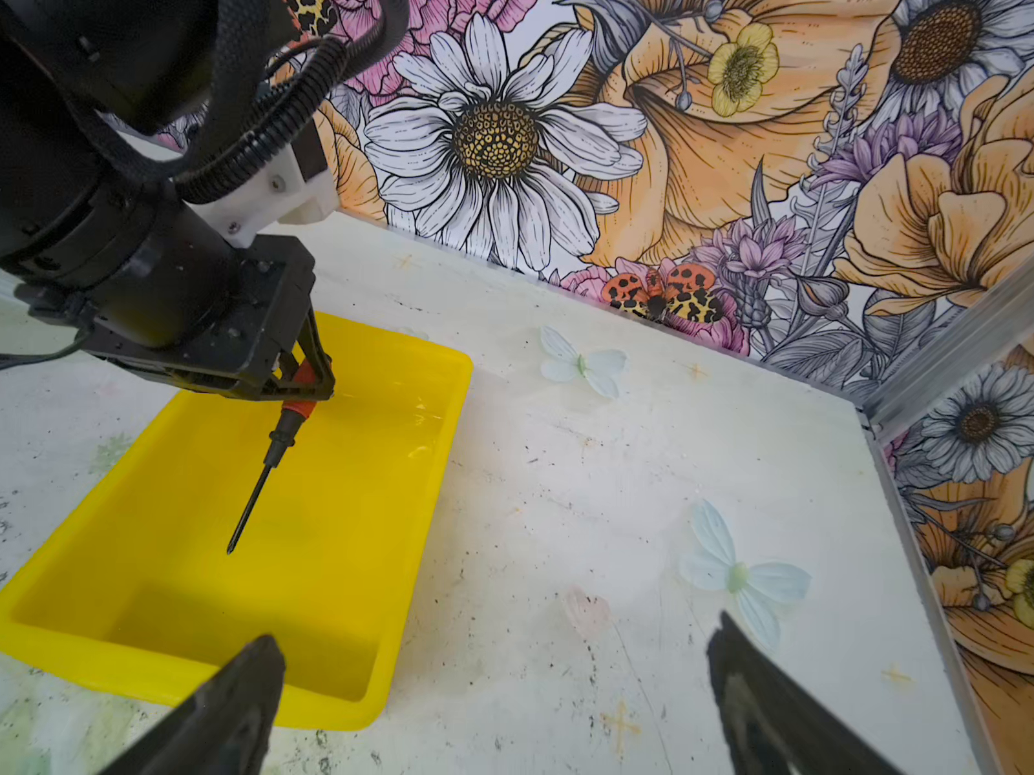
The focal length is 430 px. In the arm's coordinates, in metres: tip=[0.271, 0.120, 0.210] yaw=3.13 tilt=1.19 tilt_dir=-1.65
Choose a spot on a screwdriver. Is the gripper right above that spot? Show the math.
Screwdriver: at (276, 449)
Where the gripper would land: (430, 752)
Gap right in the image ≈ -0.107 m
Gap up in the image ≈ 0.129 m
Image right, in the arm's axes = (cos(yaw), sin(yaw)) = (cos(3.13), sin(3.13)) = (-1.000, 0.012)
Image up, in the arm's axes = (-sin(yaw), cos(yaw)) = (-0.012, -1.000)
Move = gap right · image right + gap up · image up = -0.107 · (-1.000, 0.012) + 0.129 · (-0.012, -1.000) = (0.105, -0.130) m
Goal = tip + move = (0.271, 0.120) + (0.105, -0.130) = (0.376, -0.010) m
Length of the move = √(0.105² + (-0.130)²) = 0.167 m
Lined up (within 0.02 m)? 0.167 ≥ 0.02, so no
